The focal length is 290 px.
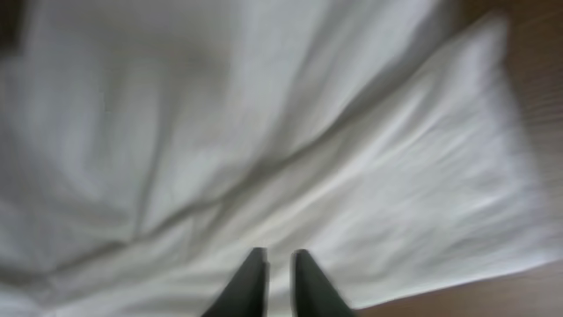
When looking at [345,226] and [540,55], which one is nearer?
[540,55]

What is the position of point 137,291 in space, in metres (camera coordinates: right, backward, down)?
(-0.135, -0.271, 0.127)

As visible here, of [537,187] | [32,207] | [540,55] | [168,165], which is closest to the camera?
[540,55]

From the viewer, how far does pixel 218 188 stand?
0.661ft

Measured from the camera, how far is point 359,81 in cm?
15.2

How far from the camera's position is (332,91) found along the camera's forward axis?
157 millimetres

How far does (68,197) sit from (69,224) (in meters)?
0.032

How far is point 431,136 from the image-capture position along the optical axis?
0.152 meters

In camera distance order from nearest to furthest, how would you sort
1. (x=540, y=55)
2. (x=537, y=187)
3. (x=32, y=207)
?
(x=540, y=55) → (x=537, y=187) → (x=32, y=207)

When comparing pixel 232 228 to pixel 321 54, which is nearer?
pixel 321 54

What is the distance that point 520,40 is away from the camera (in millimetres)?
128

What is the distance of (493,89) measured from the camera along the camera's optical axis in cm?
13.7

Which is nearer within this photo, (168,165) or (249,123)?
(249,123)

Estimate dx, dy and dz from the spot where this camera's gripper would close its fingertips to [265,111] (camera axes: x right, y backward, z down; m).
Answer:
(-0.008, -0.077, -0.063)

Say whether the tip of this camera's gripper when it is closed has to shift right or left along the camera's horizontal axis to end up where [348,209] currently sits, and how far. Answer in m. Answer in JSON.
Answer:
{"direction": "right", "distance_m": 0.044}

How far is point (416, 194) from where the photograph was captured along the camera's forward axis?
16.6cm

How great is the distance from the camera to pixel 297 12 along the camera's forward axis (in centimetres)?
14.6

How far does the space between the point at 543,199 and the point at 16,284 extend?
1.615ft

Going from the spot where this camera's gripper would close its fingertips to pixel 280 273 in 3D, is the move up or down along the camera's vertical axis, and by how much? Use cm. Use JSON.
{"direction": "down", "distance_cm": 5.2}

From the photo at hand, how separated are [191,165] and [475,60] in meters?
0.176

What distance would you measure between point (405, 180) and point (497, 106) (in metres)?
0.057

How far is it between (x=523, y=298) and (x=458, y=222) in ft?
0.216

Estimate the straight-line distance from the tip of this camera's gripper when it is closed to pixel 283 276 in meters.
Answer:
0.133

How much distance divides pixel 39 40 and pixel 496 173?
300 mm

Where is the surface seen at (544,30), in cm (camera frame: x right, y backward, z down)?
(11.6, -12.4, -5.6)

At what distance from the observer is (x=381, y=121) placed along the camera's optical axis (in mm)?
156

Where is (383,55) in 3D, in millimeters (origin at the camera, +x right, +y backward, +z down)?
(53, -144, -52)
